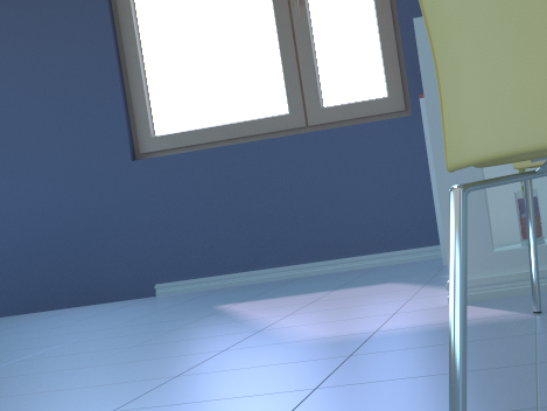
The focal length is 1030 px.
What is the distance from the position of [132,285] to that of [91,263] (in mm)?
252

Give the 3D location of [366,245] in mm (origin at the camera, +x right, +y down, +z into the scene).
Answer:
(467, 202, 5147)

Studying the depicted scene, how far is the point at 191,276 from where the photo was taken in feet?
17.6

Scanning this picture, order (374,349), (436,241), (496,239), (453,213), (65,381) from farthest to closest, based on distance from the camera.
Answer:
(436,241), (496,239), (65,381), (374,349), (453,213)

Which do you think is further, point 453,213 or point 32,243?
point 32,243

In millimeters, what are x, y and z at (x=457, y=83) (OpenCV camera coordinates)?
(199, -131, 1112)

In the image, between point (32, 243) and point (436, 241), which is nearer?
point (436, 241)

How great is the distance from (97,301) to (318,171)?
4.52 ft

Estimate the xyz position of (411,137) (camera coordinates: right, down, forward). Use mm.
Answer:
(678, -335, 5077)

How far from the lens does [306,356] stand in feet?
7.37

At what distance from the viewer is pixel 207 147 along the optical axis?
5407mm

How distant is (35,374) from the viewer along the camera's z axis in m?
2.71

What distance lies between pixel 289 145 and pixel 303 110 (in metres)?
0.19

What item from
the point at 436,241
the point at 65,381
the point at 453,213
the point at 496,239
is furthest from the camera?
the point at 436,241

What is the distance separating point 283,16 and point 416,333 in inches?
125

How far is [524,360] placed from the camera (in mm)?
1769

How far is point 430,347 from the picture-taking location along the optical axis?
2.10 m

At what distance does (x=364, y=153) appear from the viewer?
5138mm

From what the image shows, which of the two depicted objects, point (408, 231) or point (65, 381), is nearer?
point (65, 381)

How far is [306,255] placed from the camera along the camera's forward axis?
17.1 ft

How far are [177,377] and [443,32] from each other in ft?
4.28

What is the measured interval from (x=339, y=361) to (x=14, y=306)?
3848 mm

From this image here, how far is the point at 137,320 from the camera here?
4001 mm
